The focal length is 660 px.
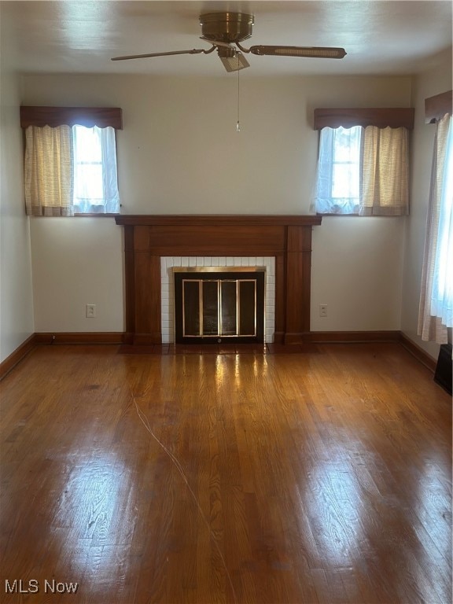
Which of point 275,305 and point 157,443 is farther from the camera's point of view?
point 275,305

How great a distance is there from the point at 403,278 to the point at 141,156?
8.65 feet

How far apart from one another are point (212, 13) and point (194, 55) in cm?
118

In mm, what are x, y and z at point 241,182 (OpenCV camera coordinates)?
(132, -1085, 5945)

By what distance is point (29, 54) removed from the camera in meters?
4.85

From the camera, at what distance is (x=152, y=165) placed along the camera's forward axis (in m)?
5.89

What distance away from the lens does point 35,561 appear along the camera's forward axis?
266cm

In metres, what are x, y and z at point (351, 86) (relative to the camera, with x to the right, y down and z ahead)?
(1.11, -1.91, 5.83)

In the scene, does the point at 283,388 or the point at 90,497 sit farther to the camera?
the point at 283,388

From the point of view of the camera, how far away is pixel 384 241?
6.05 meters

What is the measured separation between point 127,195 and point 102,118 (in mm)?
697

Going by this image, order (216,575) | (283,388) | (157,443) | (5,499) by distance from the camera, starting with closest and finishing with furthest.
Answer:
(216,575) < (5,499) < (157,443) < (283,388)

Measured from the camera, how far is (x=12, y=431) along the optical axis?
4.00 meters

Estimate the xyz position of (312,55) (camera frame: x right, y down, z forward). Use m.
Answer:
(0.46, -1.31, 3.49)

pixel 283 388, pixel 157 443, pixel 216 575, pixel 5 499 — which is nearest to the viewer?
pixel 216 575

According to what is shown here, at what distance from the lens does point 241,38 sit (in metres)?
3.93

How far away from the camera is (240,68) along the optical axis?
13.7 ft

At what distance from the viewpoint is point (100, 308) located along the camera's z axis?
239 inches

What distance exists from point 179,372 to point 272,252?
1490mm

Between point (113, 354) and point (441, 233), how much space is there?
2.90 metres

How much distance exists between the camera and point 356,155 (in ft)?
19.3

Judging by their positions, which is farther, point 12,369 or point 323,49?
point 12,369

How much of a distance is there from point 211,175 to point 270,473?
322 centimetres
